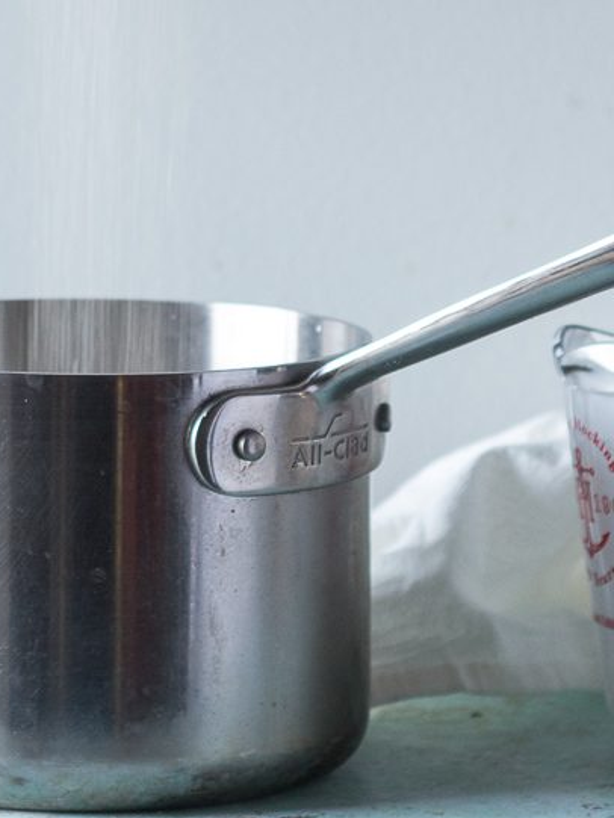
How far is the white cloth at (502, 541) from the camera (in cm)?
118.8
